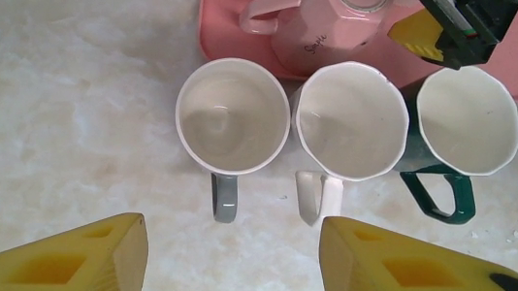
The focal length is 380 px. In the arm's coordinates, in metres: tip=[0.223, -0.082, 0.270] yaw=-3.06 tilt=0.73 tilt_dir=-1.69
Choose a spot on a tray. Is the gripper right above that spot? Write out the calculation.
Tray: at (219, 44)
Going straight down, the gripper lands at: (182, 204)
Gap right in the picture ≈ 0.031 m
Gap up in the picture ≈ 0.153 m
Picture right, in the arm's axes = (cos(yaw), sin(yaw)) = (cos(-3.06), sin(-3.06)) = (-0.997, -0.082)
Picture up, in the arm's axes = (-sin(yaw), cos(yaw)) = (0.082, -0.997)
Move = gap right × picture right + gap up × picture up = 0.031 × (-0.997, -0.082) + 0.153 × (0.082, -0.997) = (-0.018, -0.155) m
New position = tip + move = (0.223, -0.082) + (-0.018, -0.155) = (0.205, -0.237) m
Length of the move = √((-0.018)² + (-0.155)²) = 0.156 m
Lined up (within 0.02 m)? 0.156 ≥ 0.02, so no
